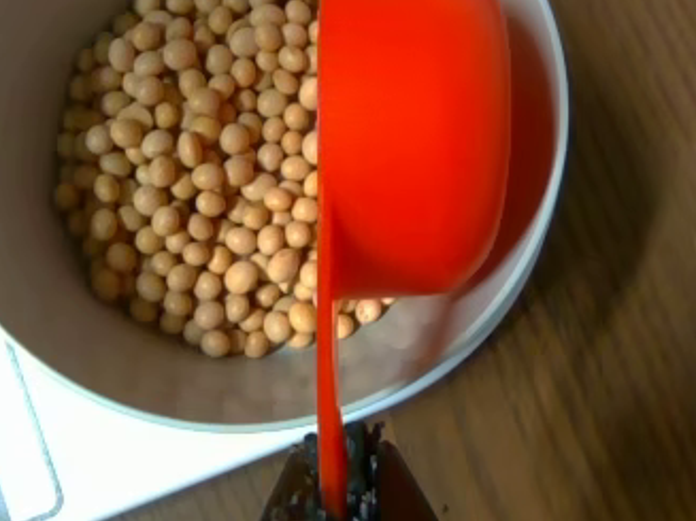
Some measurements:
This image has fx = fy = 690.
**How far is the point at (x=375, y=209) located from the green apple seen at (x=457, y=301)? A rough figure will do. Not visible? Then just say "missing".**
missing

**How far back from the lens is the orange scoop seen at (x=413, y=115)? A rough figure will do. Not visible? Then just say "missing".**
11 cm

**Where in the image can you see a white bowl? Not visible? Then just say "missing".**
(x=1, y=15)

